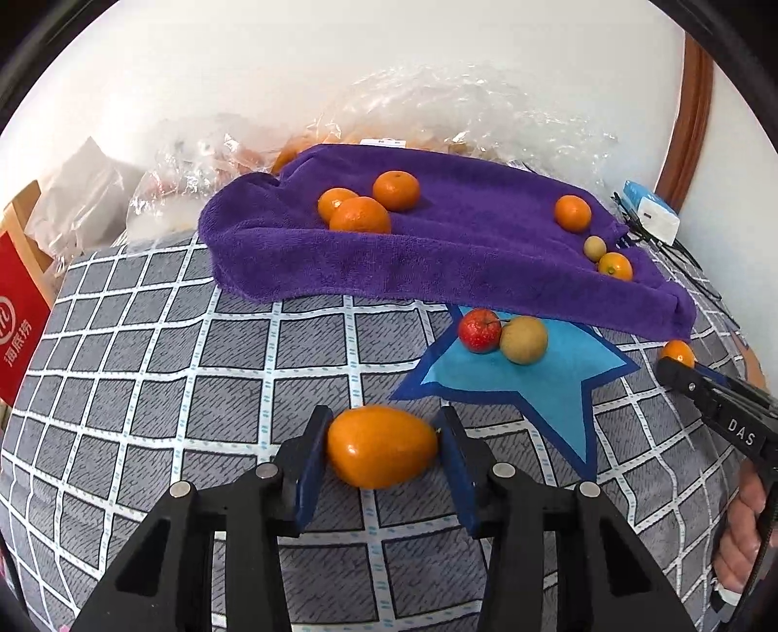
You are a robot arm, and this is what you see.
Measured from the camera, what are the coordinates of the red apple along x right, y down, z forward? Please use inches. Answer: (1.9, -0.1, 5.7)
